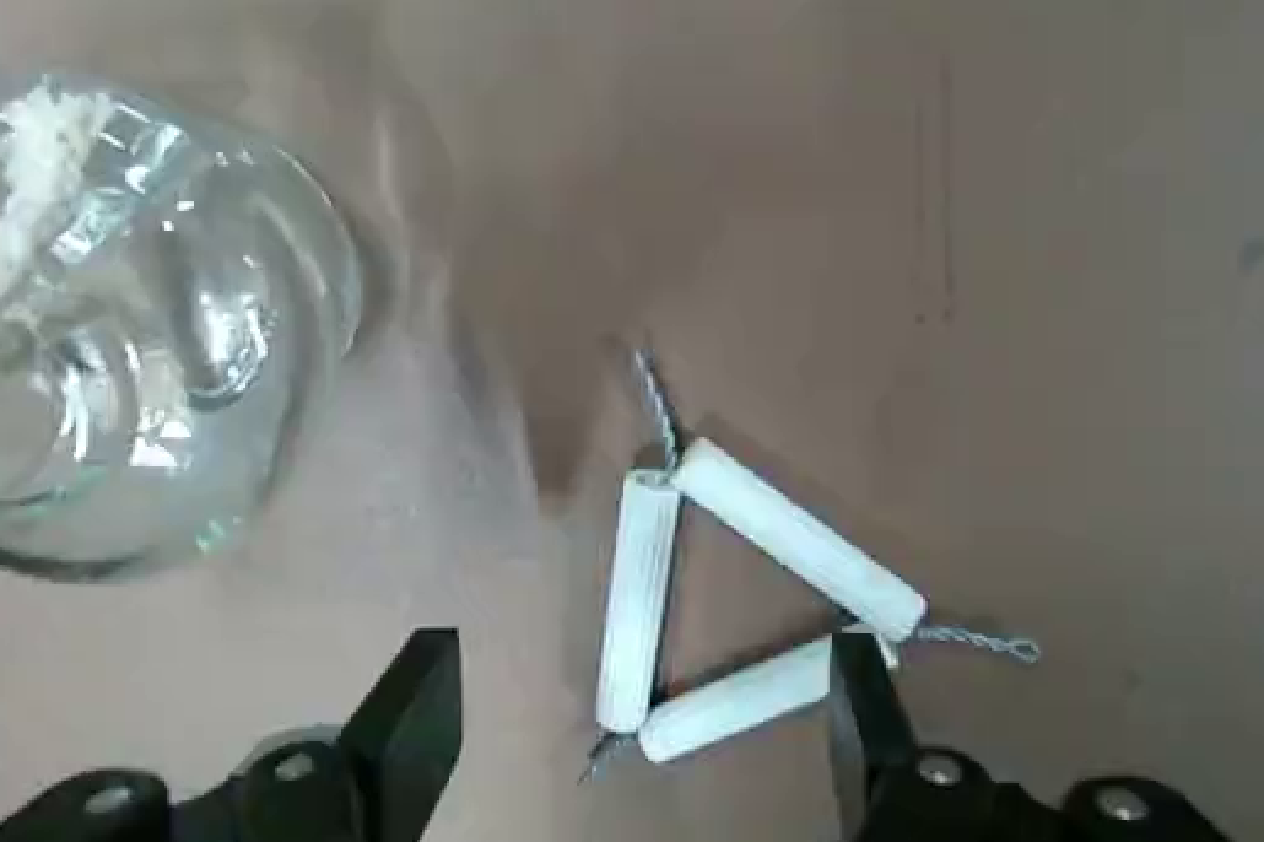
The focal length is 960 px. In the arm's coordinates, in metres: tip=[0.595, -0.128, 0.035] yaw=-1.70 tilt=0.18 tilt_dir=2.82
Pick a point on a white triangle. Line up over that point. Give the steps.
White triangle: at (796, 541)
Going straight down, the gripper lands at: (665, 568)
Offset right in the image: about 0.025 m
Offset up in the image: about 0.006 m
Image right, in the arm's axes = (cos(yaw), sin(yaw)) = (cos(-1.70), sin(-1.70)) = (-0.129, -0.992)
Image up, in the arm's axes = (-sin(yaw), cos(yaw)) = (0.992, -0.129)
Move = offset right * image right + offset up * image up = 0.025 * (-0.129, -0.992) + 0.006 * (0.992, -0.129) = (0.003, -0.026) m
Goal = tip + move = (0.595, -0.128) + (0.003, -0.026) = (0.598, -0.154) m
Distance to move = sqrt(0.003^2 + (-0.026)^2) = 0.026 m
Lined up before moving (within 0.02 m)? 0.026 >= 0.02, so no
